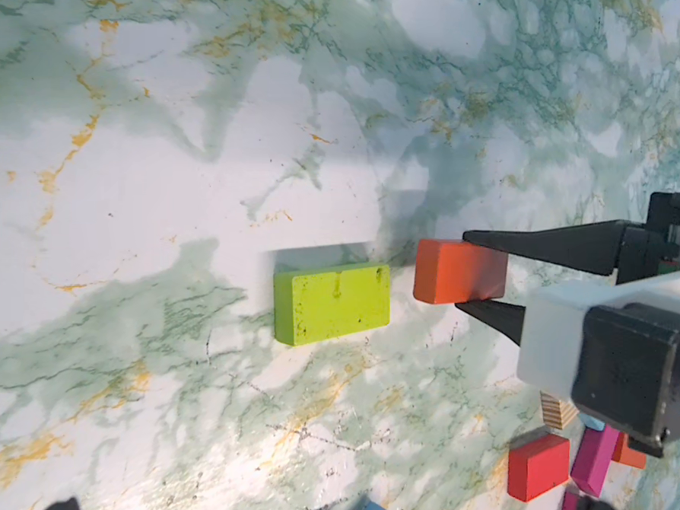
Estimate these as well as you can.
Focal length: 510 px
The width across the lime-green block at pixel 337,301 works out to 1.2 in.
